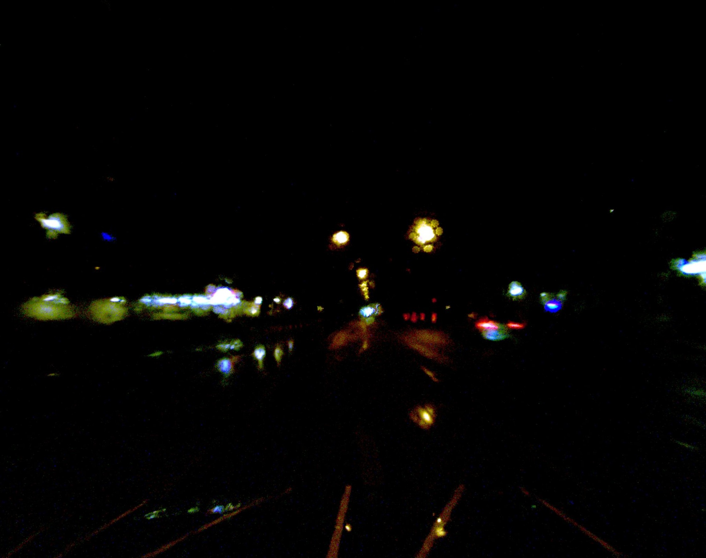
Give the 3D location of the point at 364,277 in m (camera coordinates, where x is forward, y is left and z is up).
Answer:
(63.83, -2.29, 0.19)

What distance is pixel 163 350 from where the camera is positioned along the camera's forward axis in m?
16.6

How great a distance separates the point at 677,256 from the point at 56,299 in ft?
191

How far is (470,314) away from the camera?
48.4m

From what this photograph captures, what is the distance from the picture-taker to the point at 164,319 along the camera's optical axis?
34645mm

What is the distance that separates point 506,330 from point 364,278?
164ft

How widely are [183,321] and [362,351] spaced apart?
21111 millimetres

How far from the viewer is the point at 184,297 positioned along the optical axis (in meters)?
33.4

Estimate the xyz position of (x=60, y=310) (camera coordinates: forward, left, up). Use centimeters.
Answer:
(2766, 2430, -261)

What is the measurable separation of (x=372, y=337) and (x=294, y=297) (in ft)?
55.6

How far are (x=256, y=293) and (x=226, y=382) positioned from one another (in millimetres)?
29960

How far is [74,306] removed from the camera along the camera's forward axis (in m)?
28.9

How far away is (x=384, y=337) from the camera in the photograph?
24584mm

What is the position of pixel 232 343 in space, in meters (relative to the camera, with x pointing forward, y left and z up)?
(18.11, 6.54, -3.54)

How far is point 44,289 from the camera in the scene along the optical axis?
26.9 metres

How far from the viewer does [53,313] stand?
89.2 ft

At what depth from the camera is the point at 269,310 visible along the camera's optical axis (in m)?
32.9

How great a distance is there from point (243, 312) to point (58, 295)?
1566 cm
